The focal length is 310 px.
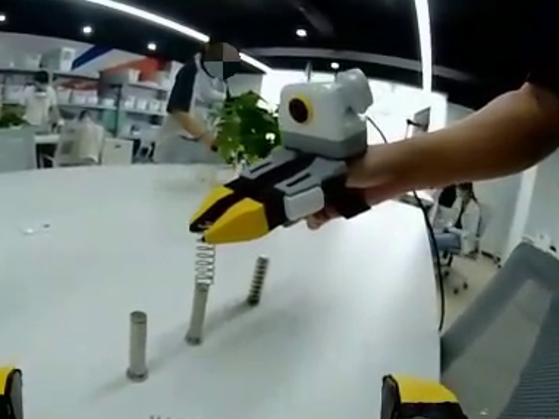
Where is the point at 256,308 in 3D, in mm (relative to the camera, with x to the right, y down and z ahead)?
(-24, 110, 331)

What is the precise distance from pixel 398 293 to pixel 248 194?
0.32 metres

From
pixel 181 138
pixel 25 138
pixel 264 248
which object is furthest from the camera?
pixel 181 138

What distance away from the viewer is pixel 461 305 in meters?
2.66

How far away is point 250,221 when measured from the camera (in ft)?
0.74

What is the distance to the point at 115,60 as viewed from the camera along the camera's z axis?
4.32 metres

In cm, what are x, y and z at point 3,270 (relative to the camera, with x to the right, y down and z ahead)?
(-31.9, 6.8, 25.1)

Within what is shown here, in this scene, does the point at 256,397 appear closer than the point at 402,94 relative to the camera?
Yes

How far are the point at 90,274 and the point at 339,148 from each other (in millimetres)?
303

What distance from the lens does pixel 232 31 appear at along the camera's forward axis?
449.4cm

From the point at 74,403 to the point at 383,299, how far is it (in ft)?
1.31

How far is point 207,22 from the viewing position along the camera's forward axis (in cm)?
422.5

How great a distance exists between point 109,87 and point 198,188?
142.07 inches

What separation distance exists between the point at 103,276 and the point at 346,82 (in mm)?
331

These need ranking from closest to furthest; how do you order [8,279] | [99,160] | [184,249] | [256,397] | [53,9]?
[256,397], [8,279], [184,249], [99,160], [53,9]

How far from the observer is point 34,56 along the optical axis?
328.1 cm

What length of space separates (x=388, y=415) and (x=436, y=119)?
529.5 centimetres

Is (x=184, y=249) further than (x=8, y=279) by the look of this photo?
Yes

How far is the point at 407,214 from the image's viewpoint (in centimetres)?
130.8

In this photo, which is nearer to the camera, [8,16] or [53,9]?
[8,16]

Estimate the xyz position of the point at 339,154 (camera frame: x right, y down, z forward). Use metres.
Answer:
(0.052, -0.047, 0.259)

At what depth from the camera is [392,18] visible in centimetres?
325.2

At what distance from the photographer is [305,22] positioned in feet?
12.96
